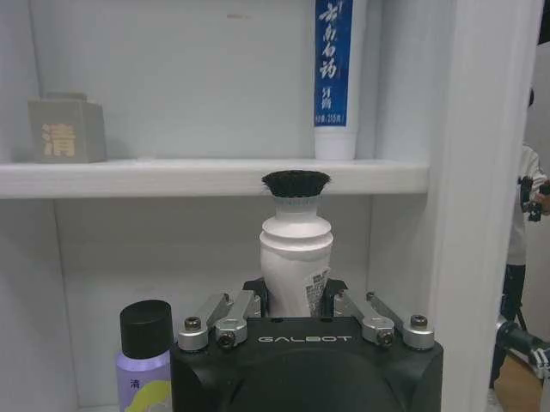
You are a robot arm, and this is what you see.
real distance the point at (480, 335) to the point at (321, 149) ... 0.165 m
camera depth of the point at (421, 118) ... 0.210 m
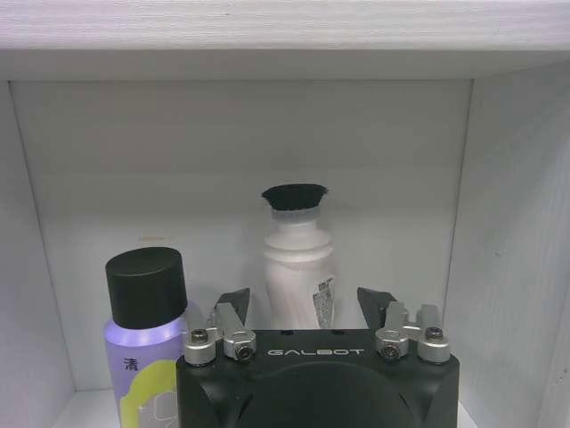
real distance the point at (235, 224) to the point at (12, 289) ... 0.127 m
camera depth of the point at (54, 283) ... 0.222 m
